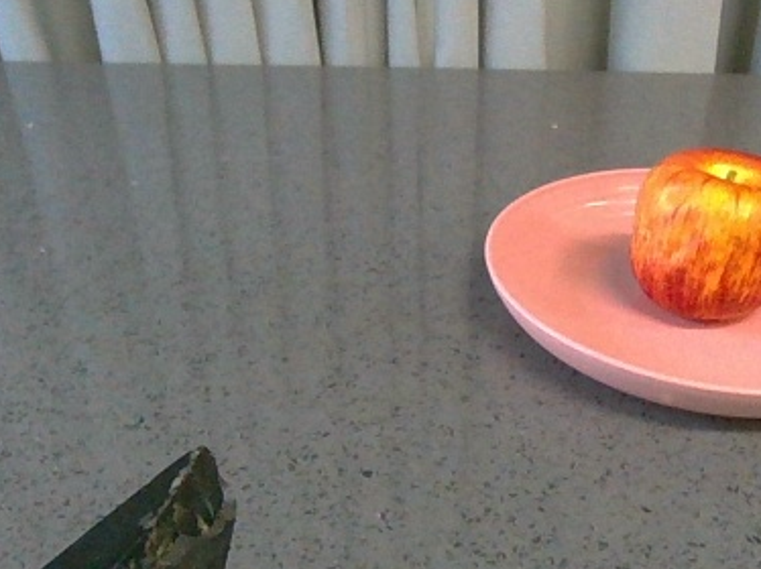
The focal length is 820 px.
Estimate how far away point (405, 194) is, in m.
0.47
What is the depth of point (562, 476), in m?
0.27
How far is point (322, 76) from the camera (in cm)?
68.7
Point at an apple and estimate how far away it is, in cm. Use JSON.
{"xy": [717, 236], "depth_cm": 30.8}
